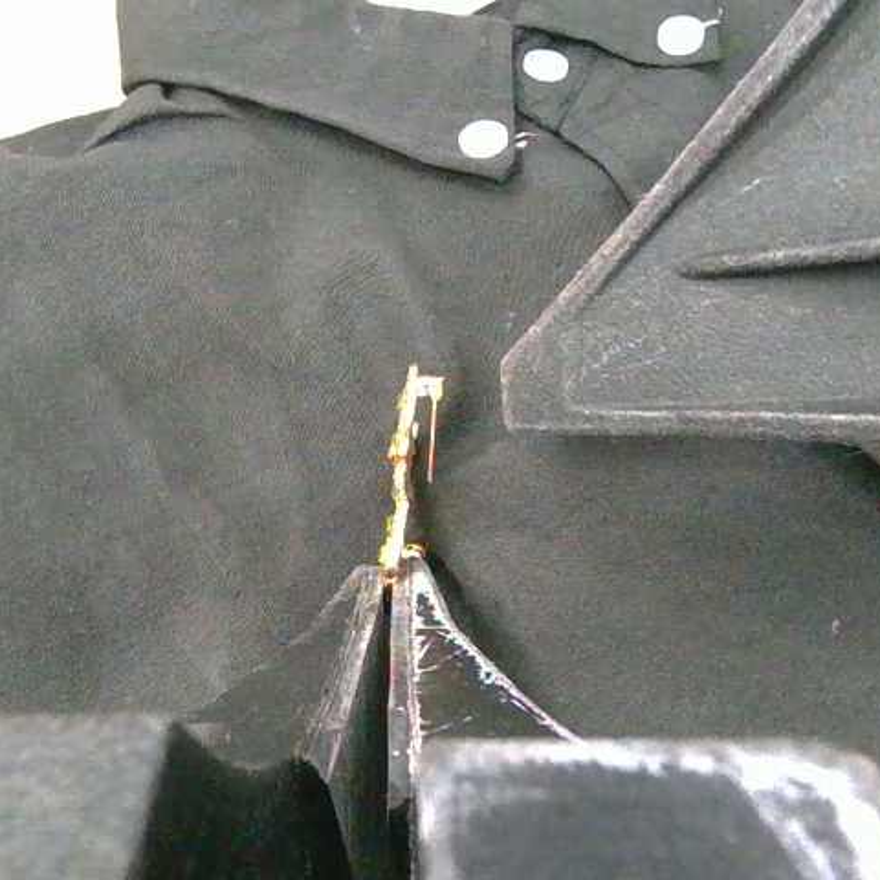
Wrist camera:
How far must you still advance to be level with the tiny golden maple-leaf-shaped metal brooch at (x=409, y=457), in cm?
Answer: ~2.1cm
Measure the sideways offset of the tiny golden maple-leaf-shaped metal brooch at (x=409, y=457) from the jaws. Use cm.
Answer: right 0.3cm
